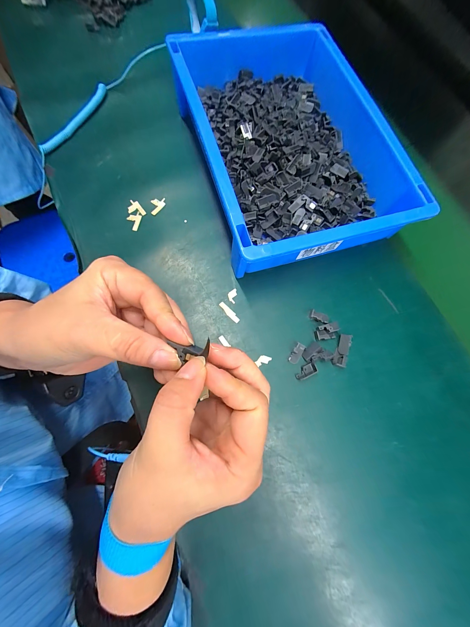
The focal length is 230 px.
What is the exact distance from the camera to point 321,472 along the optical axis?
220mm

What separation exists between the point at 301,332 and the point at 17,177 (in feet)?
1.935

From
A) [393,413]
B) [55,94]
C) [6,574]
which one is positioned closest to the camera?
[6,574]

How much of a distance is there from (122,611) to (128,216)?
0.334 m

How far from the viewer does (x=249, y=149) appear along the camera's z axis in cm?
27.9

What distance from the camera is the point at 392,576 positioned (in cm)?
20.2

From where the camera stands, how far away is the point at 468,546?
20.9cm

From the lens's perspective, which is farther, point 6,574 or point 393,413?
point 393,413

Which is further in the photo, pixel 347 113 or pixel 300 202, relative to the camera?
pixel 347 113

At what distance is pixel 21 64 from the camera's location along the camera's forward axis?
0.362 metres

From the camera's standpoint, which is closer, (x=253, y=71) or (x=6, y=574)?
(x=6, y=574)

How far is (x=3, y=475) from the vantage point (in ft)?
0.481

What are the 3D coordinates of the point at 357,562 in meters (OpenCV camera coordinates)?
(0.106, 0.217, 0.203)

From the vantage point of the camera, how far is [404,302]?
0.266 metres

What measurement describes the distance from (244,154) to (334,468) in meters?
0.350

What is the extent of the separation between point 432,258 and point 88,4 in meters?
0.853

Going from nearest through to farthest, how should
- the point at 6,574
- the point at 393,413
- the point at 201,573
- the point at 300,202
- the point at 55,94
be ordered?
1. the point at 6,574
2. the point at 201,573
3. the point at 393,413
4. the point at 300,202
5. the point at 55,94

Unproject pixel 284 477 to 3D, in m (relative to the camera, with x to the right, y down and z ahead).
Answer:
(0.047, 0.154, 0.219)

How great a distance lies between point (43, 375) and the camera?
200 mm

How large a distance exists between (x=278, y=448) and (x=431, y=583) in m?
0.165

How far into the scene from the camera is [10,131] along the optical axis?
0.437 metres

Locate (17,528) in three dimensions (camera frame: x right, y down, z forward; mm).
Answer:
(-145, 143, 155)
